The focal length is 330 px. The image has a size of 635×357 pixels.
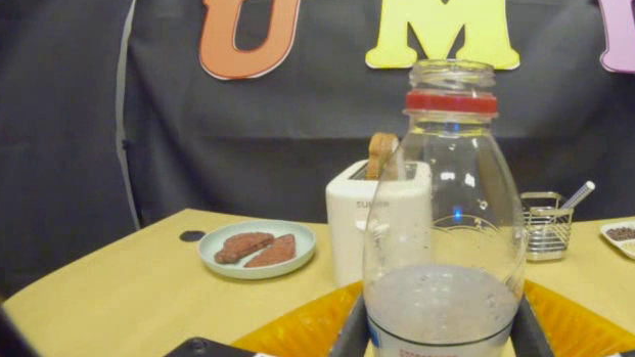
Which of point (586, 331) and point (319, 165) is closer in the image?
point (586, 331)

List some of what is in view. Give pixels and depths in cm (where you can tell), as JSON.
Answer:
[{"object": "white toaster", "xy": [353, 226], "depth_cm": 37.2}, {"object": "wire basket", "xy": [546, 226]}, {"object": "plate", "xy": [257, 250], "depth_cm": 53.1}, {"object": "orange ribbed disc", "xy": [299, 332], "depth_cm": 10.7}, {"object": "counter", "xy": [112, 309]}, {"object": "bottle", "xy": [443, 258], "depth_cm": 9.5}]

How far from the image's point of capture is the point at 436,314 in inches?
3.74

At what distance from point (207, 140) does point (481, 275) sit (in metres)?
0.835

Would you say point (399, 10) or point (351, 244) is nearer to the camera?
point (351, 244)

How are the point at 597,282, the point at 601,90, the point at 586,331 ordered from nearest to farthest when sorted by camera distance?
the point at 586,331 < the point at 597,282 < the point at 601,90

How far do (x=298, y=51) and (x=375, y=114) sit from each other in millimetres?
255

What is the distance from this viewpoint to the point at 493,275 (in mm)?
92

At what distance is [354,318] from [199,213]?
2.340ft

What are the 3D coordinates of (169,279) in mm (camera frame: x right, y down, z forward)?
(-243, 173, 459)

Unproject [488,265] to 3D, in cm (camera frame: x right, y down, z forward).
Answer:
(5.1, 3.3, 9.2)

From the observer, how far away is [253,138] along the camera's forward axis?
0.794 meters

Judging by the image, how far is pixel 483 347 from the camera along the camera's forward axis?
3.70 inches

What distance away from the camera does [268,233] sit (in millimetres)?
569

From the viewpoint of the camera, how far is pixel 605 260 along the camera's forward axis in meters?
0.340

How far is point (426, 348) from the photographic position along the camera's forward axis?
9.7 centimetres

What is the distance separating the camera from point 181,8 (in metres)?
0.834

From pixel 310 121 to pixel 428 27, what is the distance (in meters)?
0.355
